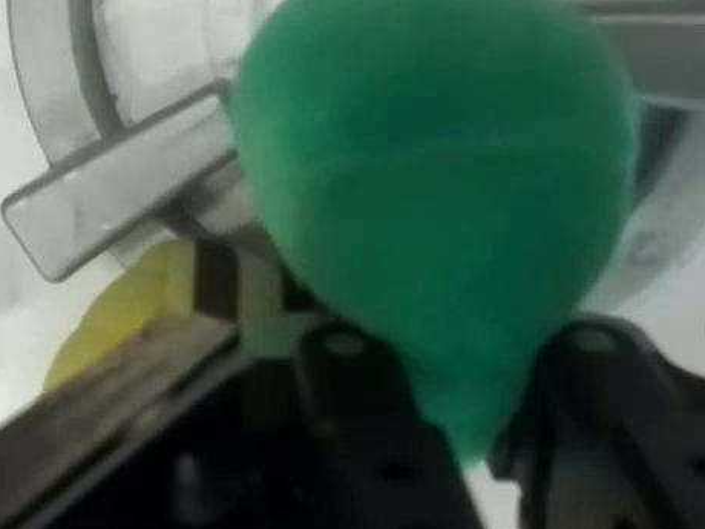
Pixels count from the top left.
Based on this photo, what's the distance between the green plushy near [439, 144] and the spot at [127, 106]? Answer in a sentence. The segment joining the green plushy near [439, 144] and the spot at [127, 106] has a length of 0.101 m.
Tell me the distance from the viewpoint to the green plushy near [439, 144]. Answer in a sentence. The camera sees the green plushy near [439, 144] at a depth of 0.136 m.
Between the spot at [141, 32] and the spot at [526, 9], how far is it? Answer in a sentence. The distance from the spot at [526, 9] to the spot at [141, 32] is 0.092 m.
